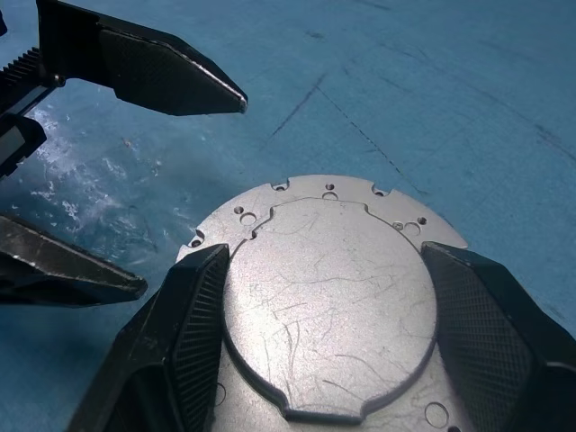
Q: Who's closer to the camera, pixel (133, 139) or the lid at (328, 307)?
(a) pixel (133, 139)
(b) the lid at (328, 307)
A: b
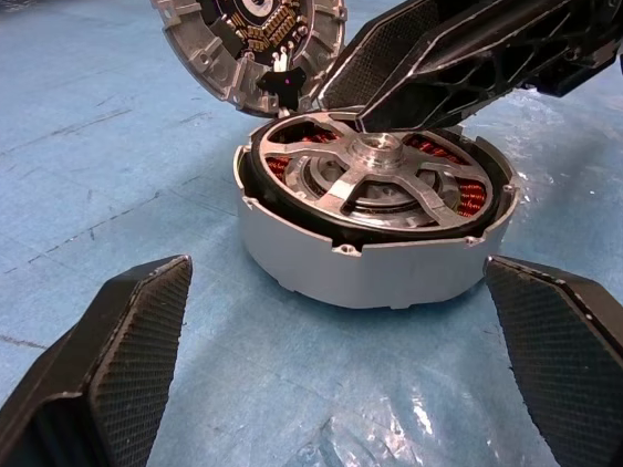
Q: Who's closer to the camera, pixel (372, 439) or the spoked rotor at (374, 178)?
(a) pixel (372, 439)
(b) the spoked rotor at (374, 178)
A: a
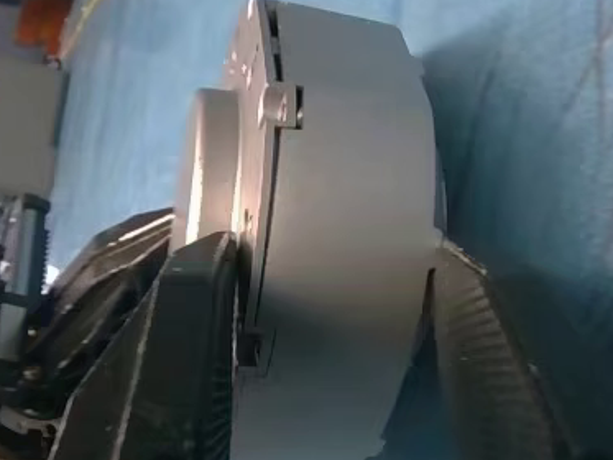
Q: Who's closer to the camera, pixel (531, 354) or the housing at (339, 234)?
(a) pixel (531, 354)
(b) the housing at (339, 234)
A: a
